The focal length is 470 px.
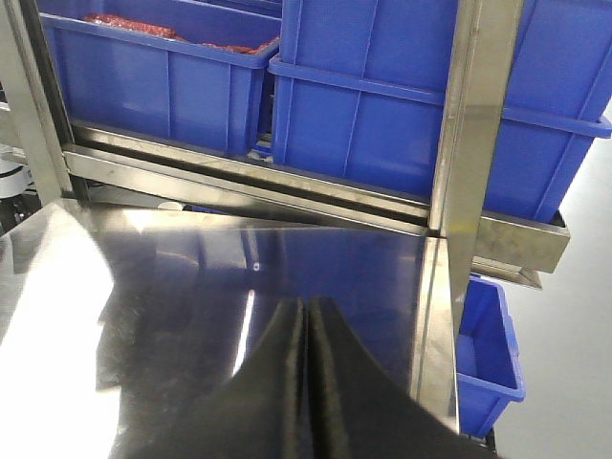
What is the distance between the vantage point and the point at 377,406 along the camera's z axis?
71 millimetres

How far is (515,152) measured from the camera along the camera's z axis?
0.662 meters

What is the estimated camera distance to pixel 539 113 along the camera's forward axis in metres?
0.622

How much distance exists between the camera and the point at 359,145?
28.29 inches

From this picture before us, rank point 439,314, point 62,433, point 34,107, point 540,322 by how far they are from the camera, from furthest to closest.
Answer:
point 540,322 > point 34,107 > point 439,314 > point 62,433

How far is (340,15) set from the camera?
2.073 feet

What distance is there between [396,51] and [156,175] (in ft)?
1.298

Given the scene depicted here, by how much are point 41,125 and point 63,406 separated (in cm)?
47.2

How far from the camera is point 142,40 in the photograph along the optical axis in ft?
2.320

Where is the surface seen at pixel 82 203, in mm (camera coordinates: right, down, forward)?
(-348, -17, 745)

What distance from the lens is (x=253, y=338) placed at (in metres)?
0.456

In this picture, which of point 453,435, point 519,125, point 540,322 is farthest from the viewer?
point 540,322

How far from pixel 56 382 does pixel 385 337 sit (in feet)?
1.021

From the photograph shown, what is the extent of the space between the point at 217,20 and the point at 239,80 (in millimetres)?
339

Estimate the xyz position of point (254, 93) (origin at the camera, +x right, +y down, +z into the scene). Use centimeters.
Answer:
(-7.8, -18.8, 73.4)

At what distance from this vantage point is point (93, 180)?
2.502 ft

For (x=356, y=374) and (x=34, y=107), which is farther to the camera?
(x=34, y=107)

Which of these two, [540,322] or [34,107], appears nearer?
[34,107]

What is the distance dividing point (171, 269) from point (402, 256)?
0.943ft

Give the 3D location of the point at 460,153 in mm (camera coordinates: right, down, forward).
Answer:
(191, -74, 582)

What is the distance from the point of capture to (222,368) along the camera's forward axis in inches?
16.93

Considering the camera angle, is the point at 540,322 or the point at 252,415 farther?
the point at 540,322

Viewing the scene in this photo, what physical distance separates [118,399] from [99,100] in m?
0.551
